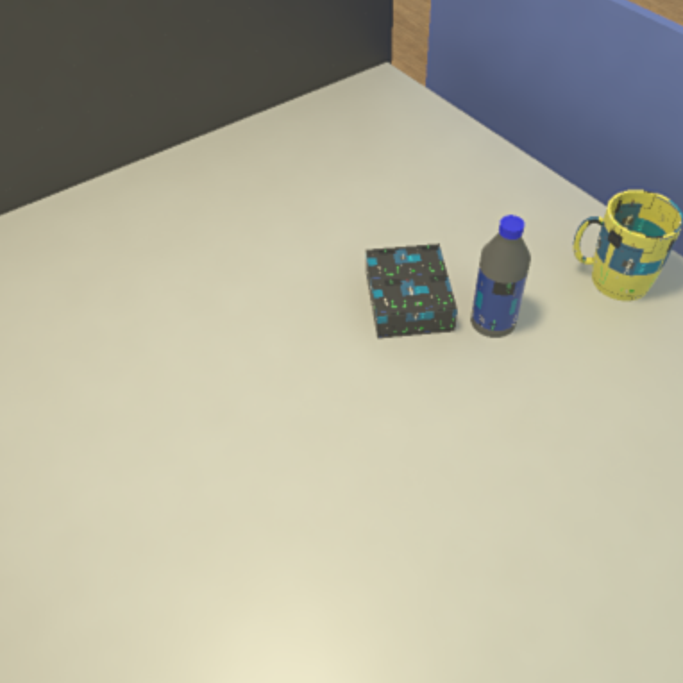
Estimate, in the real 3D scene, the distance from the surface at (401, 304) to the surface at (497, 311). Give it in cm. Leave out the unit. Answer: 12.6
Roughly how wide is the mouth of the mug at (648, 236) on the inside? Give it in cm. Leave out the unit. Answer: 9.1
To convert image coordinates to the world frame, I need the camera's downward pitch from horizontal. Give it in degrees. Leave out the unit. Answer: 50
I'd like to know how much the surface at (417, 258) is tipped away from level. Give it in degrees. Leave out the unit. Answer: 0
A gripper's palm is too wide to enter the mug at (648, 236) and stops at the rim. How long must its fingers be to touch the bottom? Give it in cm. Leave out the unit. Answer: 12.3
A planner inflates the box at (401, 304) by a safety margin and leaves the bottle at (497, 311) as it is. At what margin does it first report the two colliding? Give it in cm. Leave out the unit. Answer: 2.5
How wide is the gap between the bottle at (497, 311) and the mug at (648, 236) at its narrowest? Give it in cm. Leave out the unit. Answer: 11.6
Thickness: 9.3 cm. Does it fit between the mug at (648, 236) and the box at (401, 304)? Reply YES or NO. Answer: YES.
